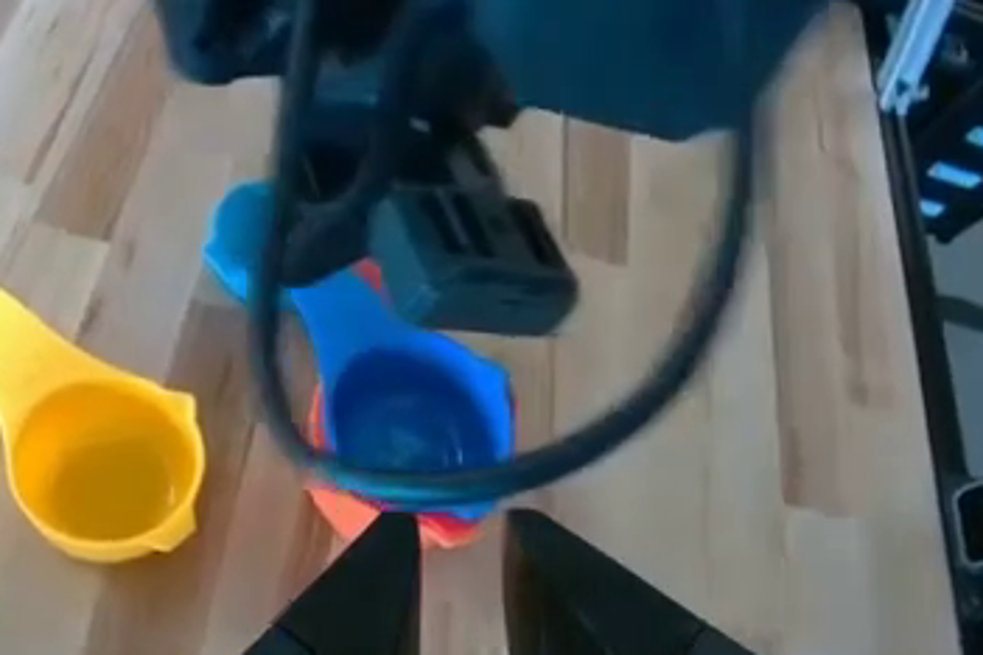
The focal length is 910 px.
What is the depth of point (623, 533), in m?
0.431
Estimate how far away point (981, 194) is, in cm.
80.8
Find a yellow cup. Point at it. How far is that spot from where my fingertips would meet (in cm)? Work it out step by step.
Where the fingertips would meet: pixel (470, 556), depth ≈ 11.0 cm
Yellow cup: pixel (105, 446), depth ≈ 38.3 cm
Forward = object depth − fingertip depth = 38.3 − 11.0 = 27.3 cm
Right of the fingertips ≈ -12.9 cm
Down from the fingertips ≈ 0.2 cm
Straight-line distance = √(forward² + right² + down²) = √(27.3² + (-12.9)² + 0.2²) = 30.2 cm
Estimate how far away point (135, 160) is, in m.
0.460
